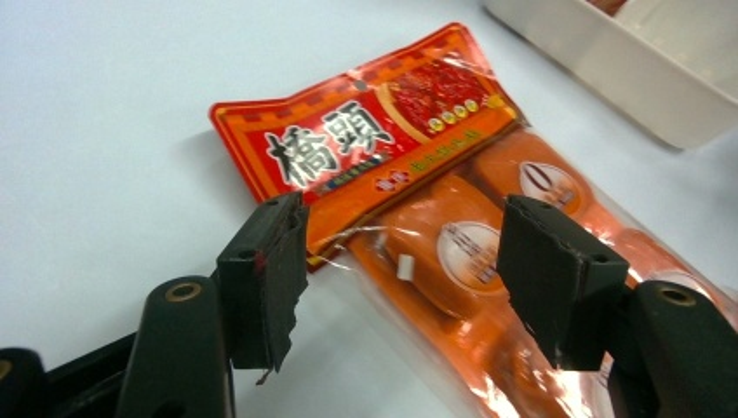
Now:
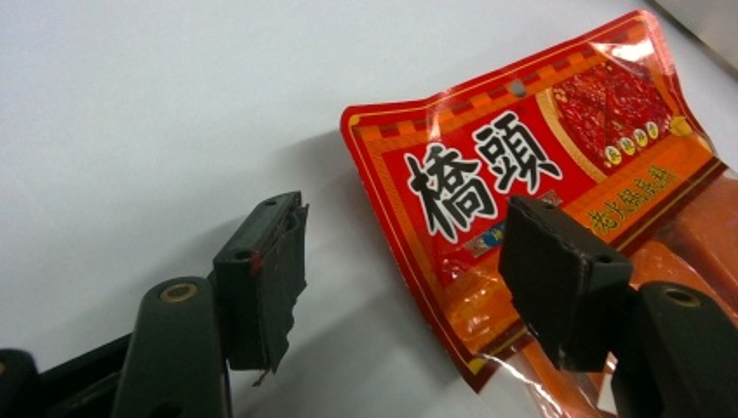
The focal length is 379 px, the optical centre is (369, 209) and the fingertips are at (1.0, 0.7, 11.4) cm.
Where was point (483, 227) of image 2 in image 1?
[327, 177]
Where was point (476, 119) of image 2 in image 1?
[325, 107]
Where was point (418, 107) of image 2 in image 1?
[280, 103]
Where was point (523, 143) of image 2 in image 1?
[362, 121]
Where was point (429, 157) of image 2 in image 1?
[287, 135]
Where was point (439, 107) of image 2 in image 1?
[296, 101]
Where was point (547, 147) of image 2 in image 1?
[382, 122]
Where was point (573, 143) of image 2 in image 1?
[403, 118]
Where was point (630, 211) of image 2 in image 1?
[442, 159]
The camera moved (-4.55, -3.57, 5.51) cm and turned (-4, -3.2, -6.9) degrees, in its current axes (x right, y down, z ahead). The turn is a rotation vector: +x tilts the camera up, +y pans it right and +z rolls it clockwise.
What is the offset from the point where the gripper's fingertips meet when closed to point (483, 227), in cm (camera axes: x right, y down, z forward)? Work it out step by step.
Match in image 1: (327, 177)
Lens distortion: small
Without the rotation = (327, 177) rotated by (4, 3.2, 6.9) degrees = (354, 147)
Parallax in x = 354 - 483 = -129 px
Pixels from centre = 354 - 369 = -15 px
Depth = (focal length * move right - pixels from centre * move ahead) / parallax = (379 * (-4.55) - (-15) * 5.51) / (-129) = (-1724.45 - (-82.65)) / (-129) = -1641.8 / (-129) = 12.7 cm
Right of the camera = (x - centre x) * depth / focal length = (483 - 369) * 12.7 / 379 = 3.8 cm
Down from the camera = (y - centre y) * depth / focal length = (227 - 209) * 12.7 / 379 = 0.6 cm
Offset = (right, down, depth) - fingertips = (3.8, 0.6, 12.7) - (1.0, 0.7, 11.4) = (2.8, -0.1, 1.3) cm
Between the fingers? maybe
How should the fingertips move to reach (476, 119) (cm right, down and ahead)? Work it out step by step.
Match in image 1: (325, 107)
Lens distortion: small
Without the rotation = (325, 107) rotated by (4, 3.2, 6.9) degrees = (360, 75)
Parallax in x = 360 - 476 = -116 px
Pixels from centre = 360 - 369 = -9 px
Depth = (focal length * move right - pixels from centre * move ahead) / parallax = (379 * (-4.55) - (-9) * 5.51) / (-116) = (-1724.45 - (-49.59)) / (-116) = -1674.86 / (-116) = 14.4 cm
Right of the camera = (x - centre x) * depth / focal length = (476 - 369) * 14.4 / 379 = 4.1 cm
Down from the camera = (y - centre y) * depth / focal length = (119 - 209) * 14.4 / 379 = -3.4 cm
Offset = (right, down, depth) - fingertips = (4.1, -3.4, 14.4) - (1.0, 0.7, 11.4) = (3.1, -4.1, 3.0) cm
Between the fingers? no
